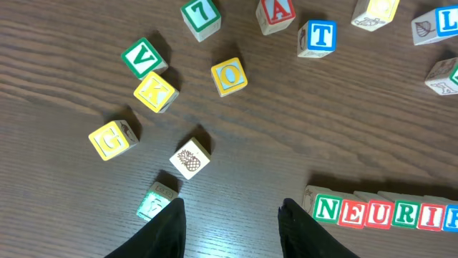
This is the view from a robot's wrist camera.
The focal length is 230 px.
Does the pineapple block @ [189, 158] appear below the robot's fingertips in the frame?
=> No.
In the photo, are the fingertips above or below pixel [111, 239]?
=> In the photo, the fingertips are above pixel [111, 239].
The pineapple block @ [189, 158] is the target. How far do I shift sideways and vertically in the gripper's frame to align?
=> Move the gripper 4.0 centimeters left and 5.7 centimeters down.
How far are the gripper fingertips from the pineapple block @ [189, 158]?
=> Close to 14.4 centimeters.
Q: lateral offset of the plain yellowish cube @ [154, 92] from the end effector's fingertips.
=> Looks like 7.4 centimeters left.
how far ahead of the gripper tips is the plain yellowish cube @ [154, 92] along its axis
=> Approximately 14.9 centimeters.
